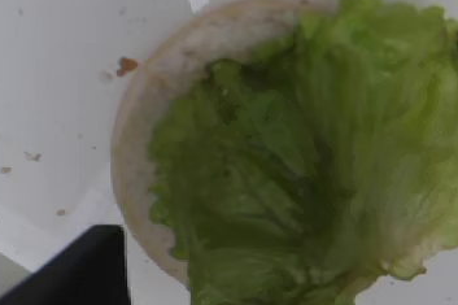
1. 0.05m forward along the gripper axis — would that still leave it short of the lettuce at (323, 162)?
No
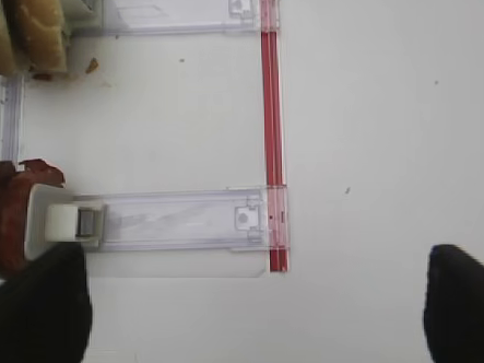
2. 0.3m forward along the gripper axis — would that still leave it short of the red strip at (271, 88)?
No
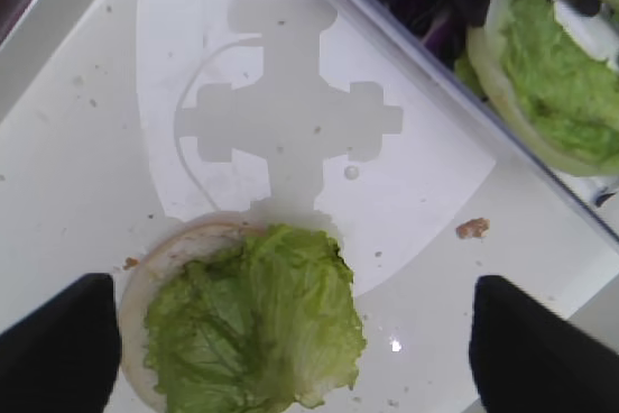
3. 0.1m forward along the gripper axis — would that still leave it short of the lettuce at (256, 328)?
No
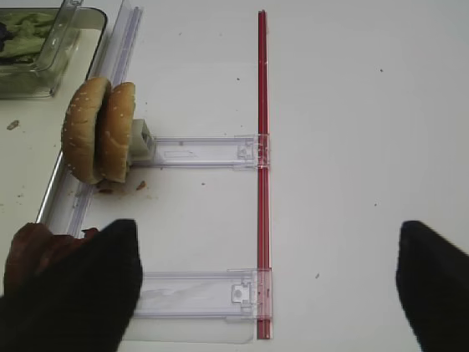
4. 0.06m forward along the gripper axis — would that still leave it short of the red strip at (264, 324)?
Yes
